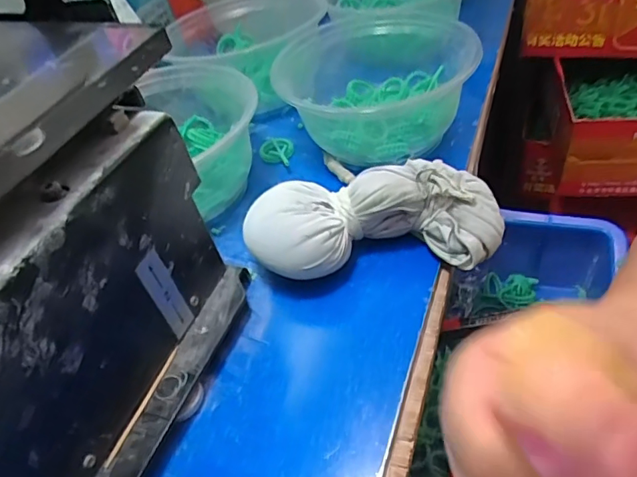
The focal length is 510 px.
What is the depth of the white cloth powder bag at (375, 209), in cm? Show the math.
Endpoints: (243, 227), (500, 211)
Real size ~ 14.3 cm
Size in the image = sqrt((500 - 243)**2 + (227 - 211)**2) = 257 px
Depth = focal length * real size / size in the image = 510 * 14.3 / 257 = 28.4 cm
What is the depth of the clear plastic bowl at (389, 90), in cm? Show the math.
Endpoints: (270, 70), (476, 70)
Real size ~ 14.4 cm
Size in the image = 476 - 270 = 206 px
Depth = focal length * real size / size in the image = 510 * 14.4 / 206 = 35.7 cm
